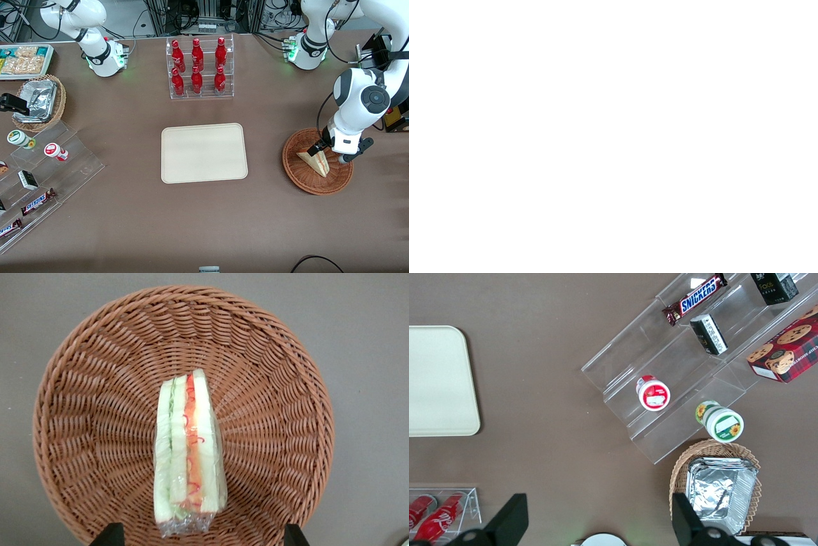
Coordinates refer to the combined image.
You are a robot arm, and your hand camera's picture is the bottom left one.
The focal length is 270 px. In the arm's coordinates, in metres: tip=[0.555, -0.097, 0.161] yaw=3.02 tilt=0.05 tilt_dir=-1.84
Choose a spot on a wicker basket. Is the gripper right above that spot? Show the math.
Wicker basket: pixel (281, 374)
Going straight down, the gripper lands at: (208, 507)
Gap right in the image ≈ 0.071 m
Gap up in the image ≈ 0.105 m
Image right, in the arm's axes = (cos(yaw), sin(yaw)) = (cos(3.02), sin(3.02)) = (-0.993, 0.121)
Image up, in the arm's axes = (-sin(yaw), cos(yaw)) = (-0.121, -0.993)
Move = gap right × image right + gap up × image up = 0.071 × (-0.993, 0.121) + 0.105 × (-0.121, -0.993) = (-0.083, -0.096) m
Target = tip + move = (0.555, -0.097) + (-0.083, -0.096) = (0.472, -0.193) m
Length of the move = √((-0.083)² + (-0.096)²) = 0.127 m
Lined up (within 0.02 m)? 0.127 ≥ 0.02, so no
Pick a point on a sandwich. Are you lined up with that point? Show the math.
Sandwich: pixel (188, 455)
Going straight down, the gripper lands at: (208, 507)
Gap right in the image ≈ -0.016 m
Gap up in the image ≈ 0.035 m
Image right, in the arm's axes = (cos(yaw), sin(yaw)) = (cos(3.02), sin(3.02)) = (-0.993, 0.121)
Image up, in the arm's axes = (-sin(yaw), cos(yaw)) = (-0.121, -0.993)
Move = gap right × image right + gap up × image up = -0.016 × (-0.993, 0.121) + 0.035 × (-0.121, -0.993) = (0.012, -0.037) m
Target = tip + move = (0.555, -0.097) + (0.012, -0.037) = (0.567, -0.134) m
Length of the move = √(0.012² + (-0.037)²) = 0.039 m
Lined up (within 0.02 m)? 0.039 ≥ 0.02, so no
